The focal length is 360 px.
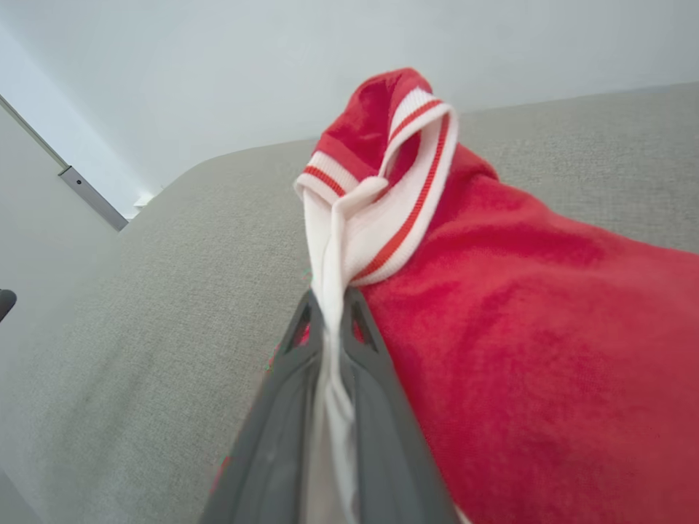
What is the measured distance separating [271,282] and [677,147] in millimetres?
302

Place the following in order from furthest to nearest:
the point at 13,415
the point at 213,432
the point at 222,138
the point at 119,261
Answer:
the point at 222,138, the point at 119,261, the point at 13,415, the point at 213,432

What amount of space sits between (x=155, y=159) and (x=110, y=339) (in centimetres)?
83.4

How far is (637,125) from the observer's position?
0.276 meters

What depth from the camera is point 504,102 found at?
488 millimetres

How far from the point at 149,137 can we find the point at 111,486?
914 millimetres

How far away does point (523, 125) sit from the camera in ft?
1.036

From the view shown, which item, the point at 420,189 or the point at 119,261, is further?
the point at 119,261

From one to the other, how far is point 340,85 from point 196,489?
56.8 centimetres

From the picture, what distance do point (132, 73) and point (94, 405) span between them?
0.774 m

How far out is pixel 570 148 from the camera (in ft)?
0.896

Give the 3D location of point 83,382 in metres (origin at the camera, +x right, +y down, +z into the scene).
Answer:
(-0.207, 0.094, 0.270)

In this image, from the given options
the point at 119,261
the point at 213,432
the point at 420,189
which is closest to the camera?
the point at 420,189

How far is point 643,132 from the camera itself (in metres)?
0.267

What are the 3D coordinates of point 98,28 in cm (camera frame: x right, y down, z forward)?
(-52.3, -48.7, 71.1)

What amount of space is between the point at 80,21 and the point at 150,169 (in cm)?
38.7

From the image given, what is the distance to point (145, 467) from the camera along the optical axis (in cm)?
20.6

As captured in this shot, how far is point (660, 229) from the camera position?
19.9cm

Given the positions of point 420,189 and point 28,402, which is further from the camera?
point 28,402

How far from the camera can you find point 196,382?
22.9 centimetres

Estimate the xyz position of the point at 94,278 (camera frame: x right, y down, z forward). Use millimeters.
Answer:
(-263, 17, 360)

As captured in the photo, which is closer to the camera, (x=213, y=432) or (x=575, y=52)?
(x=213, y=432)

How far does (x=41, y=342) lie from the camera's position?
1.069ft
